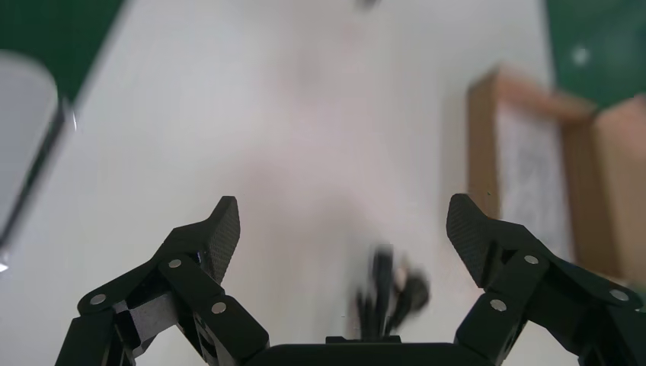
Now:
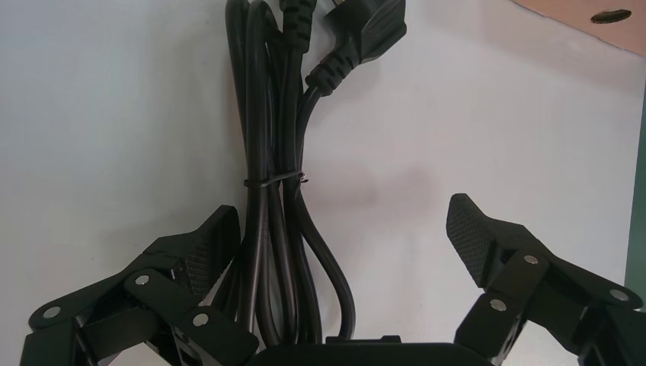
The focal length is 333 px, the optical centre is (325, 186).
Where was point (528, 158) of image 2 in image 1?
hidden
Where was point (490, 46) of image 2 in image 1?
hidden
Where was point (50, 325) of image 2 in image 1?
on the gripper
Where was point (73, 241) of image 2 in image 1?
out of view
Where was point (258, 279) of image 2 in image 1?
out of view
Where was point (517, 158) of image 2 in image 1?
hidden
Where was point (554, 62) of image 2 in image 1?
hidden
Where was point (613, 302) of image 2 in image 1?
on the gripper
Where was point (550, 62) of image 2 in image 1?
hidden
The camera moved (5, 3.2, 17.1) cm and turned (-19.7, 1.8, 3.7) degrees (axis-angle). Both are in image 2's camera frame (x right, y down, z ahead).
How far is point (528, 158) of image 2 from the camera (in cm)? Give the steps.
In image 1: hidden, so can't triangulate
Depth ≈ 22.5 cm
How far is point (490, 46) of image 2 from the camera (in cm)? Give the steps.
In image 1: hidden, so can't triangulate
Depth ≈ 20.9 cm
